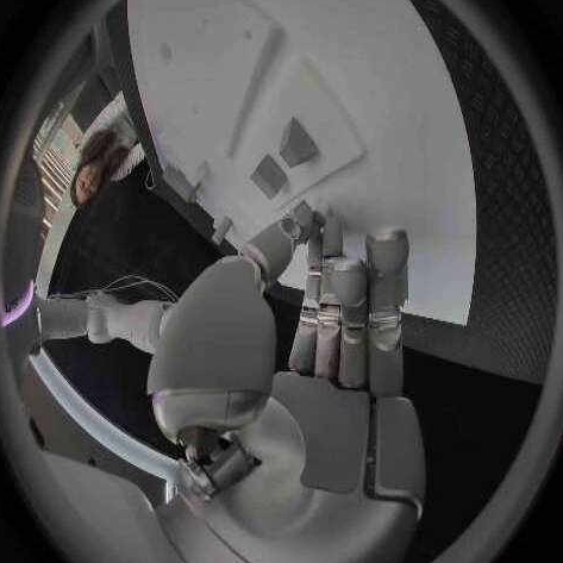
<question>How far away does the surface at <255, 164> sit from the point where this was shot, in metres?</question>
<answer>0.123</answer>
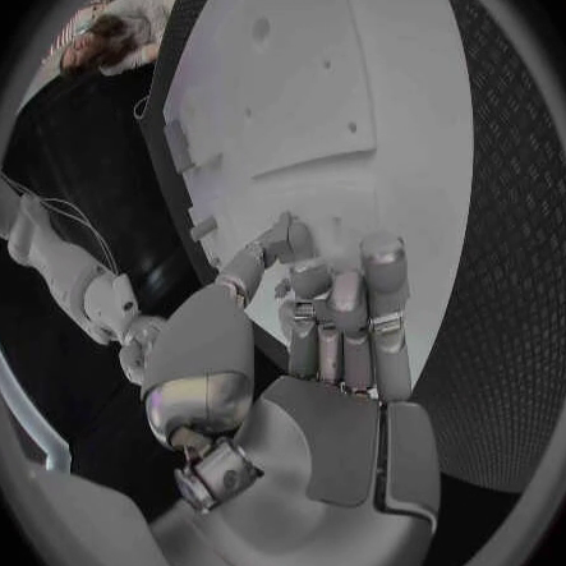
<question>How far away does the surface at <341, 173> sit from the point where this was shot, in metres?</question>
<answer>0.096</answer>
